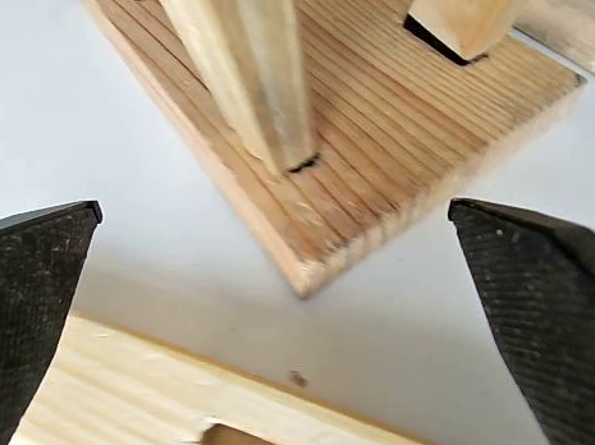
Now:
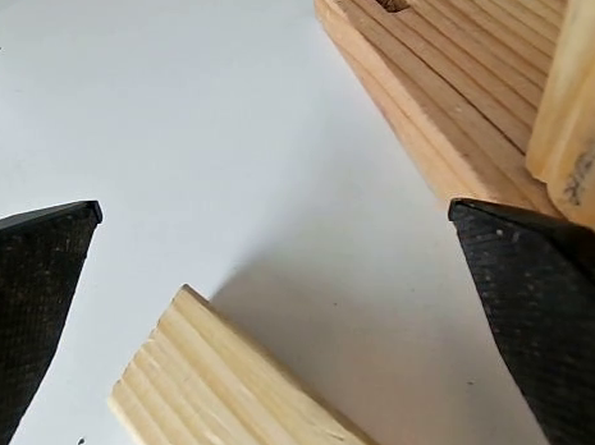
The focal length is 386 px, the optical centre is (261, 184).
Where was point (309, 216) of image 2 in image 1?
[110, 195]
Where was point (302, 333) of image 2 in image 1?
[109, 288]
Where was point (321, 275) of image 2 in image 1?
[123, 240]
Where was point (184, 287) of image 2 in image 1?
out of view
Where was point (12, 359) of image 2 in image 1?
on the gripper
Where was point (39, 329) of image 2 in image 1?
on the gripper
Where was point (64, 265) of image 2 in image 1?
on the gripper
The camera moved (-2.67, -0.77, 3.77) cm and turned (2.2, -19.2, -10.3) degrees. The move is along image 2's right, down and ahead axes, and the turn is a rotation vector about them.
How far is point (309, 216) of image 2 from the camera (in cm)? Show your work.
Same point in image 1: (110, 195)
Lens distortion: small
Without the rotation = (110, 195) rotated by (-2.2, 19.2, 10.3) degrees = (245, 194)
Parallax in x = 245 − 309 = -64 px
Pixels from centre = 245 − 261 = -16 px
Depth = (focal length × move right − pixels from centre × move ahead) / parallax = (386 × (-2.67) − (-16) × 3.77) / (-64) = (-1030.62 − (-60.32)) / (-64) = -970.3 / (-64) = 15.2 cm
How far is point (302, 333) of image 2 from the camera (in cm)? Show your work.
Same point in image 1: (109, 288)
Lens distortion: small
Without the rotation = (109, 288) rotated by (-2.2, 19.2, 10.3) degrees = (228, 280)
Parallax in x = 228 − 302 = -74 px
Pixels from centre = 228 − 261 = -33 px
Depth = (focal length × move right − pixels from centre × move ahead) / parallax = (386 × (-2.67) − (-33) × 3.77) / (-74) = (-1030.62 − (-124.41)) / (-74) = -906.21 / (-74) = 12.2 cm
